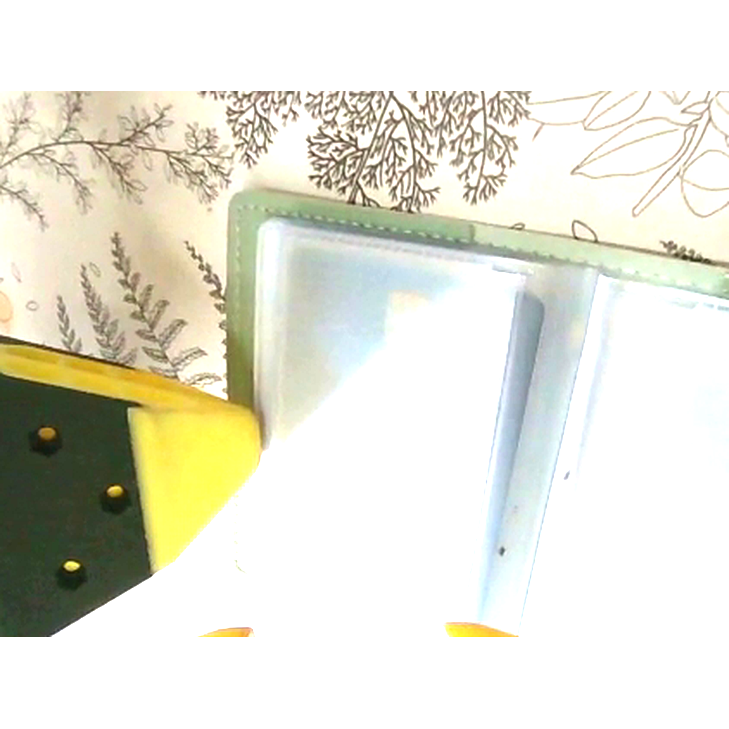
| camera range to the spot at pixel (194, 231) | 17.1 centimetres. |
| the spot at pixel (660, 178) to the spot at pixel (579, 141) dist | 1.5 centimetres. |
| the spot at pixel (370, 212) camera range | 14.2 centimetres. |
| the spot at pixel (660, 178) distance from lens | 11.2 centimetres. |
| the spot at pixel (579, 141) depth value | 11.7 centimetres. |
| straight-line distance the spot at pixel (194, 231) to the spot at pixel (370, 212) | 5.3 centimetres. |
